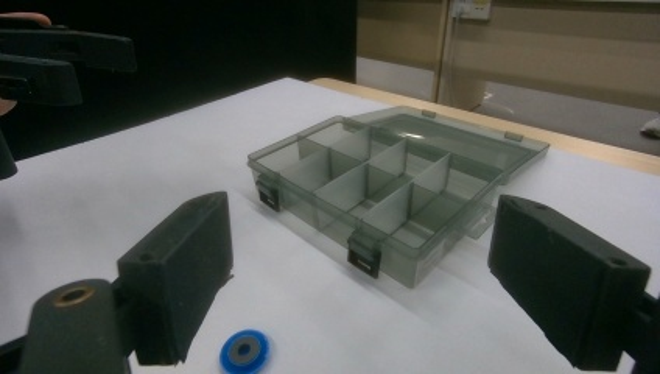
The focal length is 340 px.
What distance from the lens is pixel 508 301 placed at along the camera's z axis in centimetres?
22.6

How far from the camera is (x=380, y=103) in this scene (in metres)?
0.54

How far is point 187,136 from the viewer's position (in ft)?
1.55

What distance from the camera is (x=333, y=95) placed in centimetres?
57.7

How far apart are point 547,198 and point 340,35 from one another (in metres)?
1.24

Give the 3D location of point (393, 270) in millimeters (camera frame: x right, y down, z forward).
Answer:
(45, 58, 237)

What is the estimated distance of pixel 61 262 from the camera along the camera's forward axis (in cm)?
27.8

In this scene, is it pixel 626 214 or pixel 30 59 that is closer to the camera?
pixel 30 59

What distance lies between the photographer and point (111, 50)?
0.846ft

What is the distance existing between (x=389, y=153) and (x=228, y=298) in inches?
7.56

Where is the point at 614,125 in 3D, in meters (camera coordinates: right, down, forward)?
(1.579, -0.341, 1.862)

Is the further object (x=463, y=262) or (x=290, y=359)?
(x=463, y=262)

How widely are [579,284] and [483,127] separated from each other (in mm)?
398

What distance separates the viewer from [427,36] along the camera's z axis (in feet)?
5.66

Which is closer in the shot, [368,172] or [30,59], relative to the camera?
[30,59]

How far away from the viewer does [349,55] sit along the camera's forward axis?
146.0cm

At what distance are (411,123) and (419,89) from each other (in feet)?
7.24
